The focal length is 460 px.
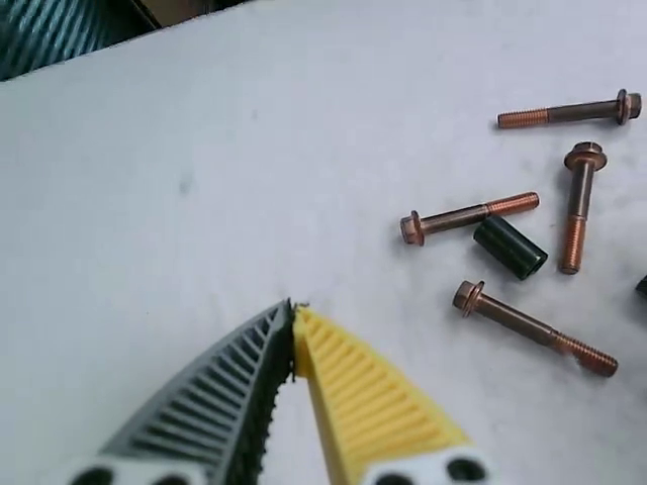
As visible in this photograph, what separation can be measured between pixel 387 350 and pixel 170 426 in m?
0.15

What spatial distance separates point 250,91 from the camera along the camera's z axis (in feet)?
1.20

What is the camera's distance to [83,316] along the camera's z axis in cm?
29.4

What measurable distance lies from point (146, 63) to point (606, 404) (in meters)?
0.44

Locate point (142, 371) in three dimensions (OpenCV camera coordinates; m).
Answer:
(-0.104, 0.073, 0.260)

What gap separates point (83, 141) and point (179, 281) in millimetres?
197

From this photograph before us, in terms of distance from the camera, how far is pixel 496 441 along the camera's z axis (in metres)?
0.20

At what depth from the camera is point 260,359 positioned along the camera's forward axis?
0.11 m

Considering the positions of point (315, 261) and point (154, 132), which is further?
point (154, 132)

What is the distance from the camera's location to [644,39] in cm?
28.2

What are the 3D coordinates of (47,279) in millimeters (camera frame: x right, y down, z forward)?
(-196, 26, 322)

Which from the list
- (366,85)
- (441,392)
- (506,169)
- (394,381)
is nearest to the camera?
(394,381)

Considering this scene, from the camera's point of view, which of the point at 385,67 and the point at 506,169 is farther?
the point at 385,67

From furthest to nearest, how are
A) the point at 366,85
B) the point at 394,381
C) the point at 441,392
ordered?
the point at 366,85 → the point at 441,392 → the point at 394,381

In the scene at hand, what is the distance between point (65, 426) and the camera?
0.838 ft

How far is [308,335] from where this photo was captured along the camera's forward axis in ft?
0.39

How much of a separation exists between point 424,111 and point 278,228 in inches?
4.85

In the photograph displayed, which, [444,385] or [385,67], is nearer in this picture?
[444,385]

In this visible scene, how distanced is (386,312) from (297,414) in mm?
68

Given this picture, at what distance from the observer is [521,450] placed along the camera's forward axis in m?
0.19

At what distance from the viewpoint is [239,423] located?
88mm

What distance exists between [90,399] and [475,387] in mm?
209

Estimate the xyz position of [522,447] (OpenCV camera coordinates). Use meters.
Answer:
(0.083, 0.087, 0.194)
